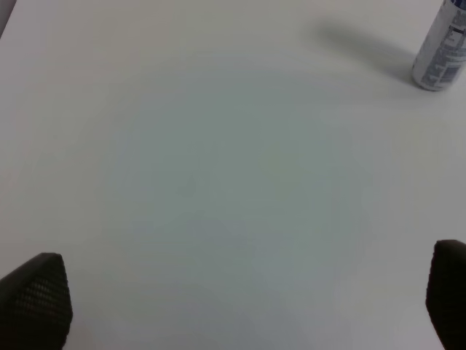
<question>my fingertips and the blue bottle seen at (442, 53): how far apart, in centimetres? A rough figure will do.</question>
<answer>Something like 41cm.</answer>
